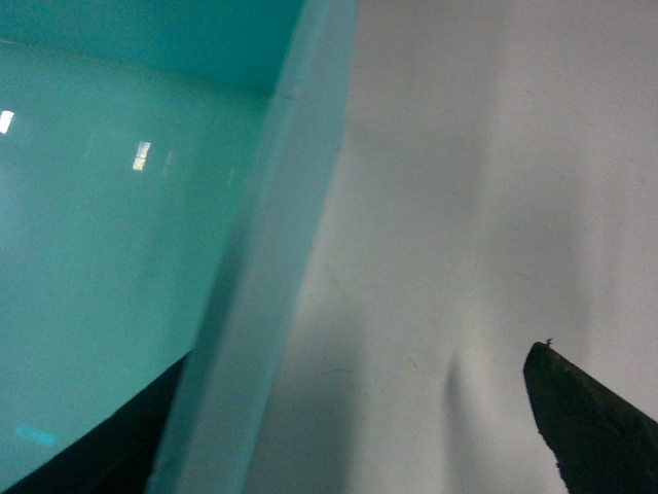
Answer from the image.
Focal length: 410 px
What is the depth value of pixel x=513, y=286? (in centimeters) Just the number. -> 14.6
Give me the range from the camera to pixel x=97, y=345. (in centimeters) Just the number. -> 14.9
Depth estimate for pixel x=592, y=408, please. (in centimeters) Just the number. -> 7.8
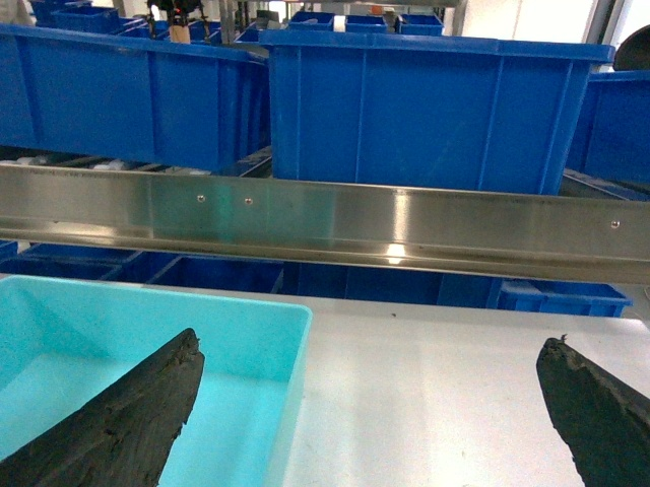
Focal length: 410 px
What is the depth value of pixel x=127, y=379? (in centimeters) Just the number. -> 7.9
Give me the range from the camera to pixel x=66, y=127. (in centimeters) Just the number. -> 61.4
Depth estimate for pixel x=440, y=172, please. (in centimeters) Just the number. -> 45.2
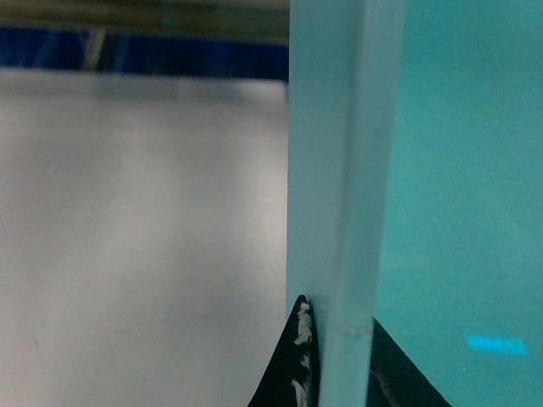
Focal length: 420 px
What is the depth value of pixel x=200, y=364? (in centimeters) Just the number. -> 29.0
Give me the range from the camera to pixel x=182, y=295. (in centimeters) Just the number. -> 32.0
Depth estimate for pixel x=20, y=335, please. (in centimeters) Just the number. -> 29.4
